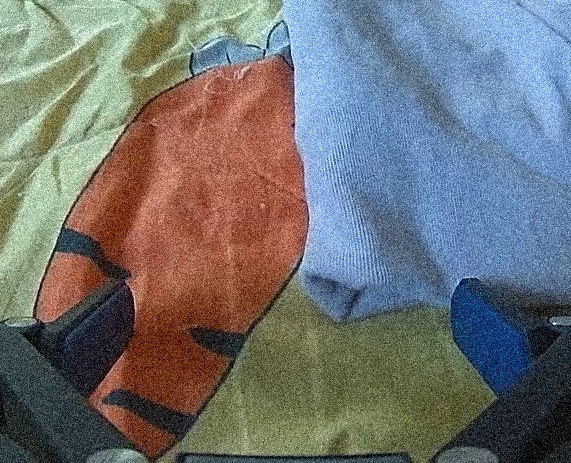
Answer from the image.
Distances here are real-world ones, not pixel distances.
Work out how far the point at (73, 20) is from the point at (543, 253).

Roughly 25.4 cm.

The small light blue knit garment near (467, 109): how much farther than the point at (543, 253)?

Something like 3.3 cm.

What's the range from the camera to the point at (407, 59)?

Estimated at 21.6 cm.

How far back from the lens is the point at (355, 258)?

16.1 cm from the camera.

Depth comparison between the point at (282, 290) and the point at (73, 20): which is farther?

It would be the point at (73, 20).

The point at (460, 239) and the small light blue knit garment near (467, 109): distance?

My estimate is 5.9 cm.

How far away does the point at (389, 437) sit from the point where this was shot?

15.1 cm, roughly.

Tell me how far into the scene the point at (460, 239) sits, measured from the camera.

Approximately 17.0 cm.

